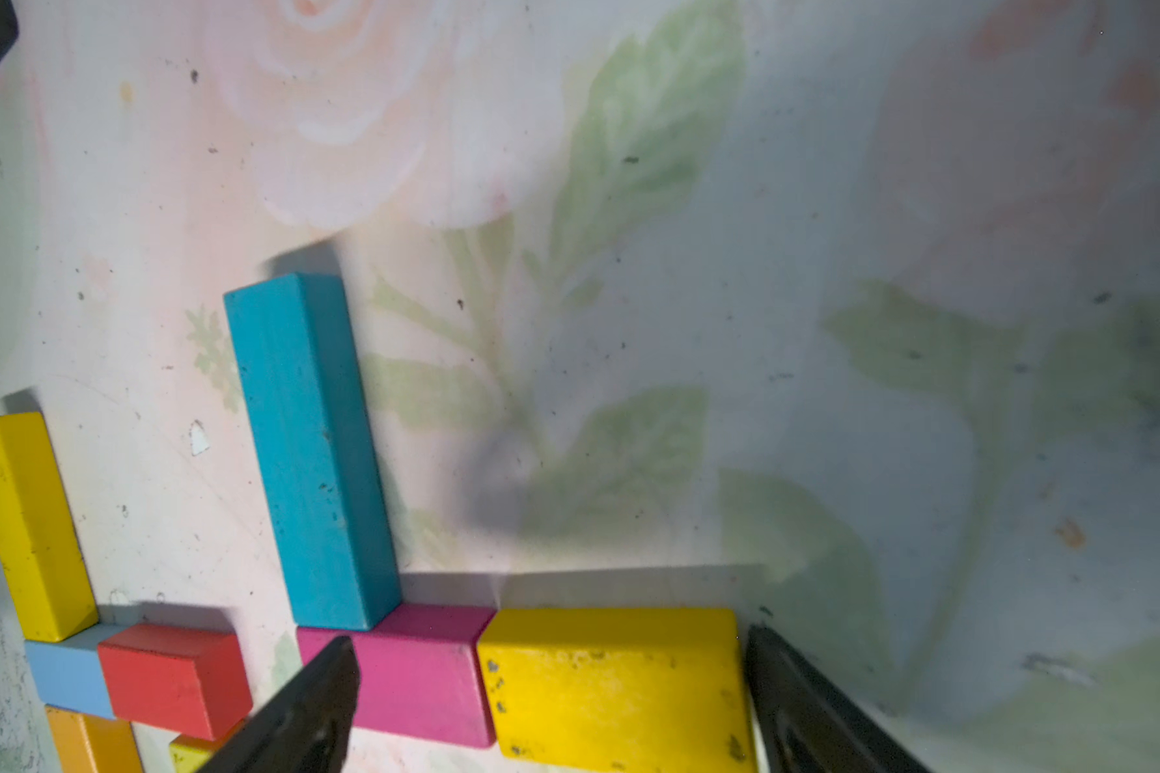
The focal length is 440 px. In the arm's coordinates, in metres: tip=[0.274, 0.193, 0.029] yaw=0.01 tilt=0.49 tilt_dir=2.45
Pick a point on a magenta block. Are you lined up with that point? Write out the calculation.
Magenta block: pixel (416, 676)
Where the gripper would land: (552, 624)
Offset right in the picture ≈ -0.036 m
Offset up in the picture ≈ -0.021 m
Picture right, in the arm's axes = (cos(yaw), sin(yaw)) = (cos(0.01), sin(0.01)) = (1.000, 0.010)
Picture up, in the arm's axes = (-sin(yaw), cos(yaw)) = (-0.010, 1.000)
Move = offset right * picture right + offset up * picture up = -0.036 * (1.000, 0.010) + (-0.021) * (-0.010, 1.000) = (-0.036, -0.021) m
Target = tip + move = (0.274, 0.193) + (-0.036, -0.021) = (0.238, 0.172) m
Distance to move = sqrt((-0.036)^2 + (-0.021)^2) = 0.042 m
Lined up (within 0.02 m)? 0.042 >= 0.02, so no
